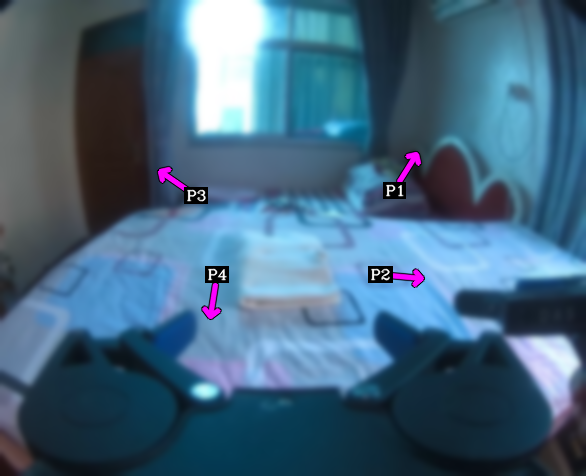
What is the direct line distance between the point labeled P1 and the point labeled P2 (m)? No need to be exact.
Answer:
2.0 metres
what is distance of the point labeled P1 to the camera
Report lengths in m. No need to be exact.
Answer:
2.2 metres
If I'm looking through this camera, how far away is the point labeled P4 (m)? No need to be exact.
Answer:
0.4 metres
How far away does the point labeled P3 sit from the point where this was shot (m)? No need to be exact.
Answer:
2.1 metres
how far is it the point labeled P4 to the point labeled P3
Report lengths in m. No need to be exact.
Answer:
2.1 metres
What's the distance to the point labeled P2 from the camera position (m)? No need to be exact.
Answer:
0.6 metres
